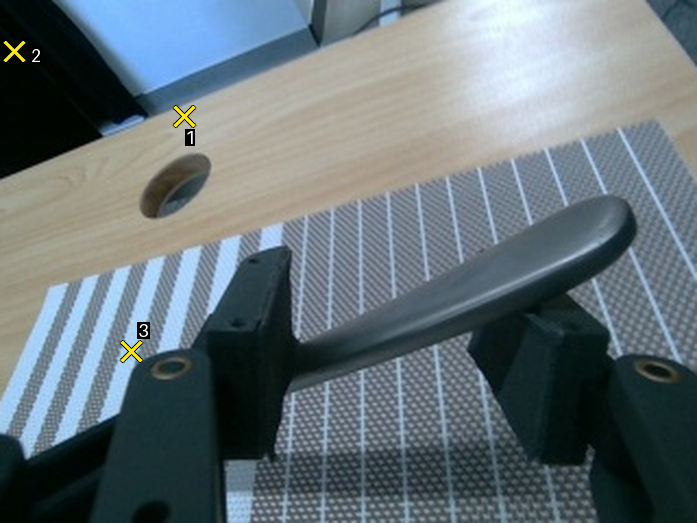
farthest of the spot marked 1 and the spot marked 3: The spot marked 1.
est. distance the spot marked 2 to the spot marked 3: 1.291 meters.
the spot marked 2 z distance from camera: 1.128 meters.
